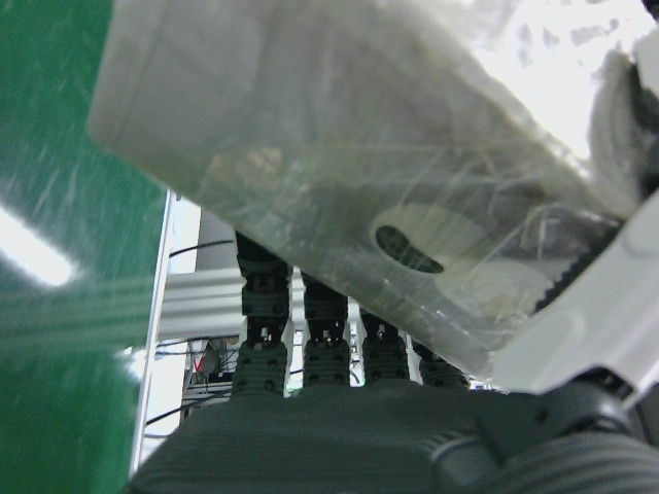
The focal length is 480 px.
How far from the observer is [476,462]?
0.07 m

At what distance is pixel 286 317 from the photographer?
0.496ft

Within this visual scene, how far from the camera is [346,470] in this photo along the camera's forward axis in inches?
2.91

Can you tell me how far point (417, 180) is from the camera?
0.09 meters

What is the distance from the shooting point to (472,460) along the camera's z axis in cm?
7.0

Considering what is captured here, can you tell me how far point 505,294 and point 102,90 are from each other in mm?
93

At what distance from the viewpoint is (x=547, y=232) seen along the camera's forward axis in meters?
0.09

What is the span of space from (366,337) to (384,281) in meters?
0.07

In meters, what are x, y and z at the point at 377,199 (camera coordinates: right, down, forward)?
(0.009, -0.010, 0.096)

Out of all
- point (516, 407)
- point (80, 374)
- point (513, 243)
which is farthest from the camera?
point (80, 374)

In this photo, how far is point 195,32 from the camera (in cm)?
8.2

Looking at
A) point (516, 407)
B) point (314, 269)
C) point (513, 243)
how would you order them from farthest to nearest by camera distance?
point (314, 269) > point (513, 243) > point (516, 407)

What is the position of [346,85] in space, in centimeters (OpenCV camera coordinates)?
(0.3, -2.9, 8.3)

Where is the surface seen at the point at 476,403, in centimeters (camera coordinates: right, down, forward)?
(2.5, 2.7, 8.3)

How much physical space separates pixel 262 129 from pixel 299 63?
1.6cm

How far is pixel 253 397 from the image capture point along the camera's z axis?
0.303 feet

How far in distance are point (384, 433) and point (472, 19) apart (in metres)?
0.07

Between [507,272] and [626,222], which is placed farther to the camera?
[507,272]

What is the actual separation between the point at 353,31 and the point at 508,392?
0.06m

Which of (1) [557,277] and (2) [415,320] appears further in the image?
(2) [415,320]

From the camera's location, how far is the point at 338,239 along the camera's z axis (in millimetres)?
109

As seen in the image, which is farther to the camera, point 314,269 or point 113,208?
point 113,208

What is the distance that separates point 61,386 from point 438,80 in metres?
0.23
